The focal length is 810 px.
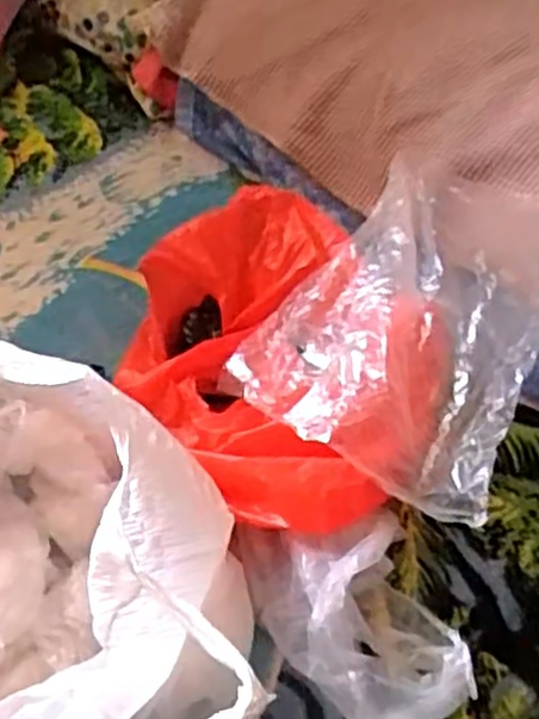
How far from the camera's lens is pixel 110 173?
87.0 cm

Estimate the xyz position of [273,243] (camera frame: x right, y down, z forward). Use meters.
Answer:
(0.001, -0.096, 0.708)

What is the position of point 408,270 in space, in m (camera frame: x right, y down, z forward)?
(0.102, -0.065, 0.640)

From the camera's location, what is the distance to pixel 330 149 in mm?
804

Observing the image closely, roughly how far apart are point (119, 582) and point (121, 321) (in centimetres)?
39.2

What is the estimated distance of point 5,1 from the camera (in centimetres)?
89.4

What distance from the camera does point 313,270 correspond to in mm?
674

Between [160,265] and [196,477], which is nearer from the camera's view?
[196,477]

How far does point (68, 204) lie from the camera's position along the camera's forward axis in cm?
83.8

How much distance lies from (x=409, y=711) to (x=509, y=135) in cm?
49.4

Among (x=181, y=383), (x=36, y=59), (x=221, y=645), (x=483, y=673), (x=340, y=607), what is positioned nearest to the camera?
(x=221, y=645)

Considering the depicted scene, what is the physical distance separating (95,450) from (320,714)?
243mm

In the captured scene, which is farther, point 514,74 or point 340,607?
point 514,74

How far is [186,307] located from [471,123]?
0.29m

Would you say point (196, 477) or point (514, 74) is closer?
point (196, 477)

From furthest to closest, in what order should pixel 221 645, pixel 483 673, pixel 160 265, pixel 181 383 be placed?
pixel 160 265 > pixel 181 383 > pixel 483 673 > pixel 221 645

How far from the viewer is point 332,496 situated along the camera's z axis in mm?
565

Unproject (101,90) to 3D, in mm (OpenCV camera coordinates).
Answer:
(-192, -302, 940)

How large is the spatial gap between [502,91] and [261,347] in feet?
1.13

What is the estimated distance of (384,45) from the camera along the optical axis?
80.7cm

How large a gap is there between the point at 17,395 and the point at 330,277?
0.26 metres

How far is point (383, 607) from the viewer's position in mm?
589

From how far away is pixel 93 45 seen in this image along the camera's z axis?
2.853 feet
